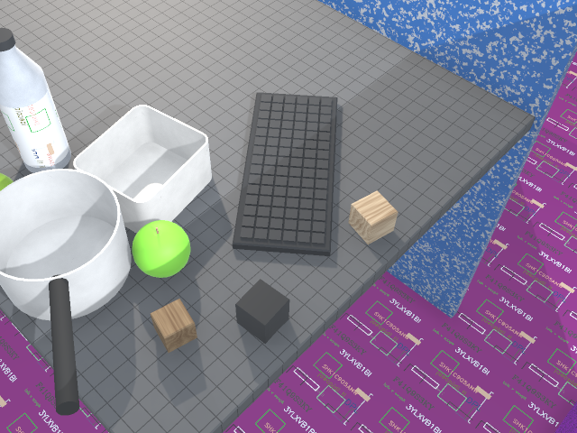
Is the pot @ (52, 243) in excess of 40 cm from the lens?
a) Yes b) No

a) Yes

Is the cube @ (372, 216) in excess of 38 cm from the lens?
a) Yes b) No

a) Yes

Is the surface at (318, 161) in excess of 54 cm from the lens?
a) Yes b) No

a) Yes

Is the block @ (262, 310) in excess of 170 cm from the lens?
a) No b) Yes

a) No

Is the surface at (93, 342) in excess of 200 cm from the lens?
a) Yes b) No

b) No

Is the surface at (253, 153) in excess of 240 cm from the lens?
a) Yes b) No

b) No

